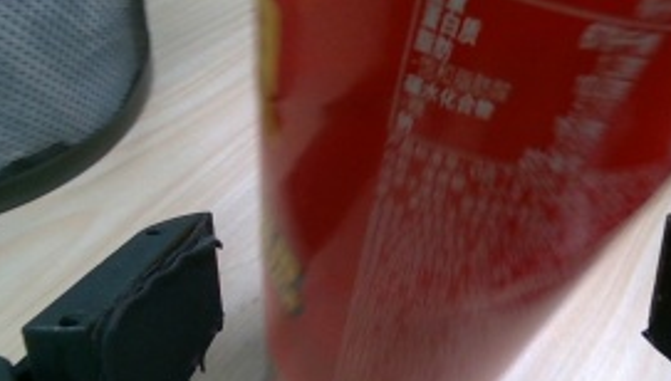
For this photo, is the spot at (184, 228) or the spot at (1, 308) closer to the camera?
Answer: the spot at (184, 228)
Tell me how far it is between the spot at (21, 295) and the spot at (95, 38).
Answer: ~9.9 cm
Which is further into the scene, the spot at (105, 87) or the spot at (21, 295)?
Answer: the spot at (105, 87)
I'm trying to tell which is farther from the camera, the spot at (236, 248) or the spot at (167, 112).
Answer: the spot at (167, 112)
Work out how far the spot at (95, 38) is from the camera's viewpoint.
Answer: ~21.7 cm
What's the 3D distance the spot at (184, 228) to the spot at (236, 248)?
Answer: ~13.5 cm
